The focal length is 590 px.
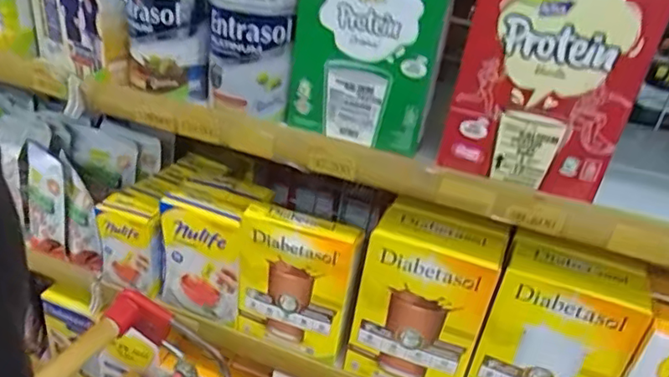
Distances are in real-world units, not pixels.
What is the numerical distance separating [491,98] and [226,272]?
0.38 m

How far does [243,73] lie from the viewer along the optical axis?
2.042 feet

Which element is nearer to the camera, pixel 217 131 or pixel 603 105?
pixel 603 105

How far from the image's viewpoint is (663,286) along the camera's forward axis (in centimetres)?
63.0

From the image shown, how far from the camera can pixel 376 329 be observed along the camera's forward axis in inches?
26.89

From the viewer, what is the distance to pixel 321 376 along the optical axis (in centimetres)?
73.9

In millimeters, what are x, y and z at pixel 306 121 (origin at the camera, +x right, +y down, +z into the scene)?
(-31, -70, 631)

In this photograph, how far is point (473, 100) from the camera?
54.1 centimetres

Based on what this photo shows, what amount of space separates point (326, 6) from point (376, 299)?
0.32m

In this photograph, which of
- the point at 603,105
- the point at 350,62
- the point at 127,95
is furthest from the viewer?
the point at 127,95

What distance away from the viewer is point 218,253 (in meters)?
0.72

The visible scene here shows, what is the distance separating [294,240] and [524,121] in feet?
0.92

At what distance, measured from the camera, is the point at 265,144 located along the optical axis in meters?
0.63

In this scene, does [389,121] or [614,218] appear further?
[389,121]

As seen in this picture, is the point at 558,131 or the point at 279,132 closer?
the point at 558,131

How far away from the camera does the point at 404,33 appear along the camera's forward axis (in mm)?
575

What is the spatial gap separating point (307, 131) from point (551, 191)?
0.24 meters

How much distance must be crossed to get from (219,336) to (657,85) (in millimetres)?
651

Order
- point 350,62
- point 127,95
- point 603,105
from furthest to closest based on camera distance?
point 127,95, point 350,62, point 603,105

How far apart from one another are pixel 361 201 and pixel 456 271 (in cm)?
39.5

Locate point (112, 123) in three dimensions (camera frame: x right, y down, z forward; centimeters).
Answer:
(-34.9, -10.1, 91.3)

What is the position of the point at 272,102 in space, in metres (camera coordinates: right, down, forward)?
(-0.066, -0.089, 0.625)

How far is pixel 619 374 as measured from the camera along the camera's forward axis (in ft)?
1.98
